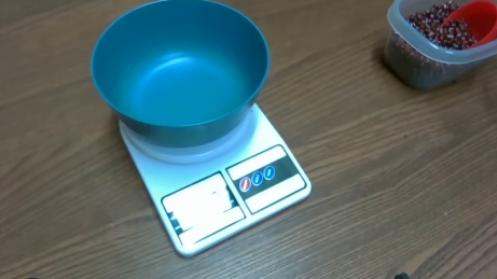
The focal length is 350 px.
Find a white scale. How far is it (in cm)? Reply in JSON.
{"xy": [223, 182], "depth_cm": 35.7}
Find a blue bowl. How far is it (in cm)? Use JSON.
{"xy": [180, 64], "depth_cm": 40.1}
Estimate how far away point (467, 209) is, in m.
0.366
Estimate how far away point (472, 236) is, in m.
0.352
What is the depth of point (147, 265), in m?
0.336
